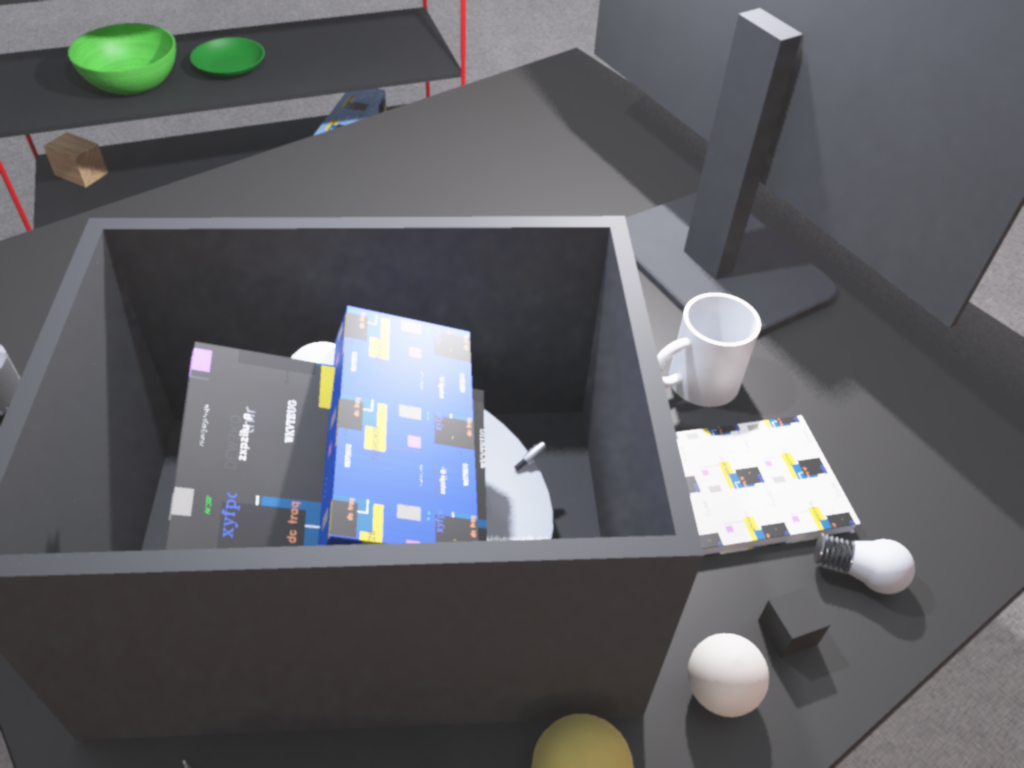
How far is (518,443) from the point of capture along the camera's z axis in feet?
2.414

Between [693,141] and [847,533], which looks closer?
[847,533]

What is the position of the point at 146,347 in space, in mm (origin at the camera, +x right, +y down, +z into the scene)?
(-303, -30, 735)

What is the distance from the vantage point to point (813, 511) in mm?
753

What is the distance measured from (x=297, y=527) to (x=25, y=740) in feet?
0.871

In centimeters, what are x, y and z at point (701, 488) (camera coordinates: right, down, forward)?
(16.3, 9.0, 76.5)

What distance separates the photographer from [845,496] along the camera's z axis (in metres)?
0.765

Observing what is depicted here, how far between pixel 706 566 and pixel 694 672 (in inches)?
4.71

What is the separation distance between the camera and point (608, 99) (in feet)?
4.006

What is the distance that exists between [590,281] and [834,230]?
266mm

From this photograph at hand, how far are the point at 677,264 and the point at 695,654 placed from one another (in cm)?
47.2

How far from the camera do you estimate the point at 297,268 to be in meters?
0.684

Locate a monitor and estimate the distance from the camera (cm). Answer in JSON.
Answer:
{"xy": [830, 140], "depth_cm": 78.5}

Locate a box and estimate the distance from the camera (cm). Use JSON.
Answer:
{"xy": [399, 435], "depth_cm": 55.7}

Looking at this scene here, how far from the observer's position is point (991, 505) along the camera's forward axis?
30.79 inches

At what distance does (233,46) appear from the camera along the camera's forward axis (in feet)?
4.769

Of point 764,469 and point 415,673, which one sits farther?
point 764,469

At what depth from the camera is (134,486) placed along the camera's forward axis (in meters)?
0.702
